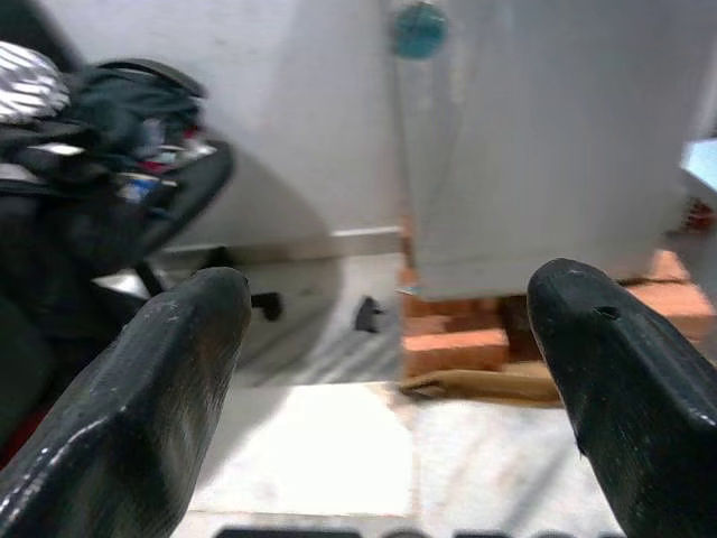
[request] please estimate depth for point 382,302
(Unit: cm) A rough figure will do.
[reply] 122 centimeters
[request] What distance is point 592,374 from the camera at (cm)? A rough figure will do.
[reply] 8 centimeters
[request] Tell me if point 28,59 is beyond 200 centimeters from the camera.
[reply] No
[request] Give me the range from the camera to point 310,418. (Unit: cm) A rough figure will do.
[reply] 98 centimeters
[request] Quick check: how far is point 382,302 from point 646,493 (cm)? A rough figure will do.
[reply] 115 centimeters
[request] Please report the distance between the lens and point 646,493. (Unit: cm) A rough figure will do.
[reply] 7 centimeters
